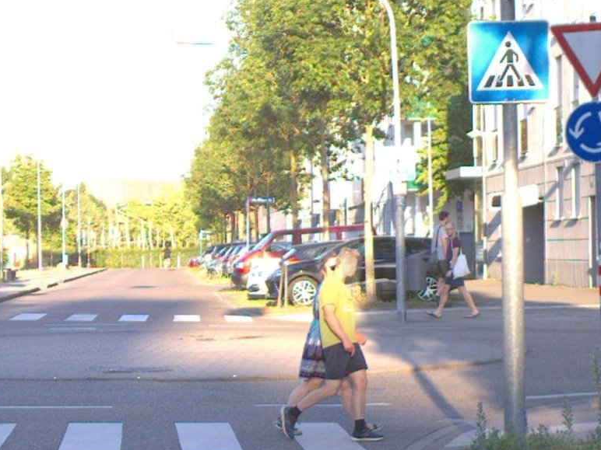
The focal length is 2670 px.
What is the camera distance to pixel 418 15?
175 feet

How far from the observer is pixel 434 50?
2178 inches

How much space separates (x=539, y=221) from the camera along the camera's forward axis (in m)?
78.0

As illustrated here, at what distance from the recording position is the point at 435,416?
85.7 feet

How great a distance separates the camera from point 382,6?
2190 inches
